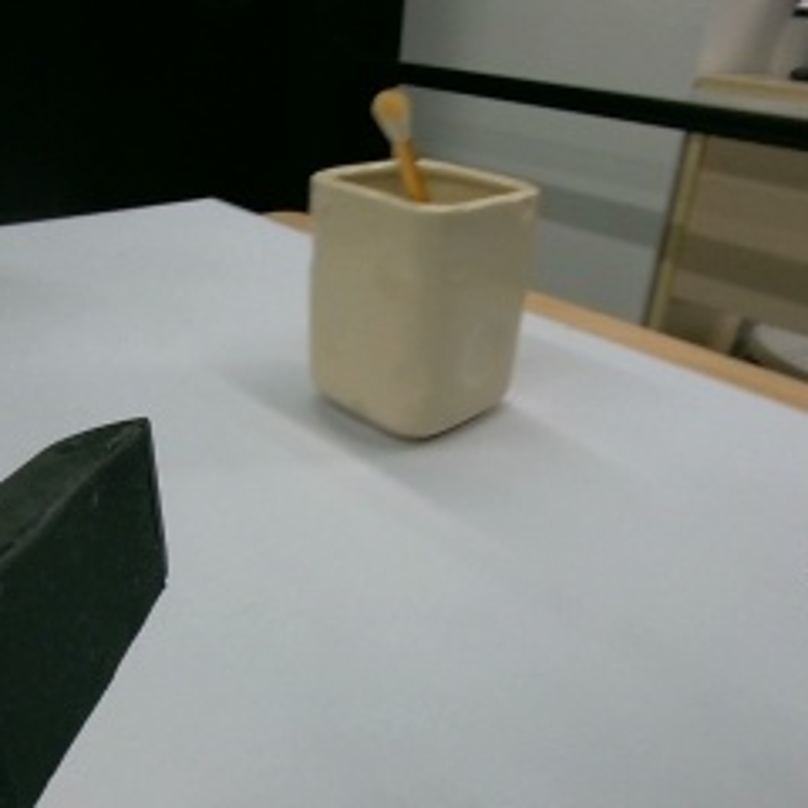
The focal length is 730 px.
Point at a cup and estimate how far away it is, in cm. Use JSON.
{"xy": [419, 260], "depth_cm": 28.3}
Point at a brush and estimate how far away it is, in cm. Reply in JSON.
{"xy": [388, 102], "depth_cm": 25.4}
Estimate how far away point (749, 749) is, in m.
0.198
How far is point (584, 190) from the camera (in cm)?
155.2
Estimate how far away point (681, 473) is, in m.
0.325
